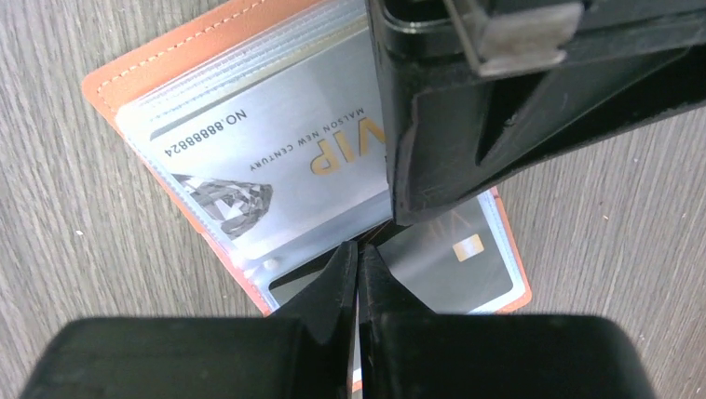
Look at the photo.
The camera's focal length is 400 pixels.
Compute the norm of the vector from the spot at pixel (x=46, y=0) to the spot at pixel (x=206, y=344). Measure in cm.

roughly 12.5cm

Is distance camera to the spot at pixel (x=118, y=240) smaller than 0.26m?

yes

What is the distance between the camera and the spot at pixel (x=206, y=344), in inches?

Depth: 1.3in.

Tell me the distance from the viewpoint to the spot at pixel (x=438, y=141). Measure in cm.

That's 8.6cm.

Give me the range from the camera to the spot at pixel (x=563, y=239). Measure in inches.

6.9in, roughly.

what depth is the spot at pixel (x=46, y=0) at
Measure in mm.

Approximately 111mm.

